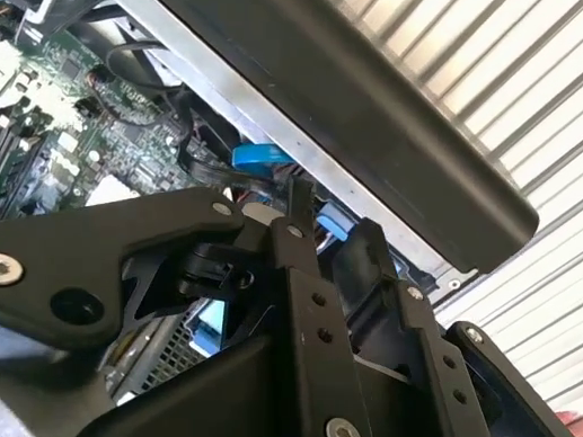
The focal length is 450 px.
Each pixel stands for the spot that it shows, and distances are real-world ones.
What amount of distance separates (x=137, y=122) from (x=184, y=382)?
30.6cm

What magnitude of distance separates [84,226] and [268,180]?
0.083 metres

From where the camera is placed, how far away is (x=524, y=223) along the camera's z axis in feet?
0.579

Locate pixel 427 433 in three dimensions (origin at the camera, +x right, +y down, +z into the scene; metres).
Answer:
(0.025, 0.039, 0.078)

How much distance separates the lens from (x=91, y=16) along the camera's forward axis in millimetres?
214

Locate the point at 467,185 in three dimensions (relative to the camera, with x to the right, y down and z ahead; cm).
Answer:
(6.9, -1.3, 17.2)

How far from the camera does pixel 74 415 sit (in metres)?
0.069

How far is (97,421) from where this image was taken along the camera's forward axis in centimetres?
6.1

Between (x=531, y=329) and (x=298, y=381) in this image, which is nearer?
(x=298, y=381)

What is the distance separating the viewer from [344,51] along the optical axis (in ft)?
0.524

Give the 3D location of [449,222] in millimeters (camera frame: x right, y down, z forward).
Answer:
(64, 2, 177)

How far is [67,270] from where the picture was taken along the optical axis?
0.250 ft

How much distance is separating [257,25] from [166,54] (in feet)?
0.319

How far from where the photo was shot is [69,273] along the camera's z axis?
0.076 m

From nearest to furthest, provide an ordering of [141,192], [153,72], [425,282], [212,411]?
1. [212,411]
2. [425,282]
3. [153,72]
4. [141,192]

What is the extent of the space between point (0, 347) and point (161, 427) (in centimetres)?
2.7

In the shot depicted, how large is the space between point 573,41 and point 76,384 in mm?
330

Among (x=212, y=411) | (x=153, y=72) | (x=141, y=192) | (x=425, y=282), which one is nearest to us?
(x=212, y=411)

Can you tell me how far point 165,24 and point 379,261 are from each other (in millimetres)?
113

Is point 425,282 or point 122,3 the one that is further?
point 425,282

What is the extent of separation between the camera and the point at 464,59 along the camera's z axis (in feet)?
0.971

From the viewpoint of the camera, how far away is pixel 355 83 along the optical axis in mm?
162
